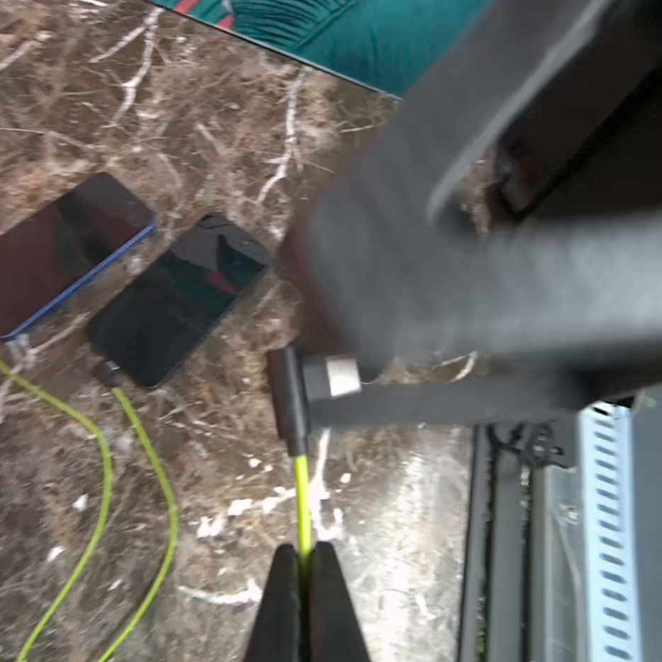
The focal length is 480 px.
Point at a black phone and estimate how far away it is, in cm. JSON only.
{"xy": [173, 303], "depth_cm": 37.0}
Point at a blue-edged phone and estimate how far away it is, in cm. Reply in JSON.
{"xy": [32, 268], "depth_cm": 35.8}
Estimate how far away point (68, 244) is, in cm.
37.3
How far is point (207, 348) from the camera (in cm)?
36.6
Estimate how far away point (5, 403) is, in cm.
31.8
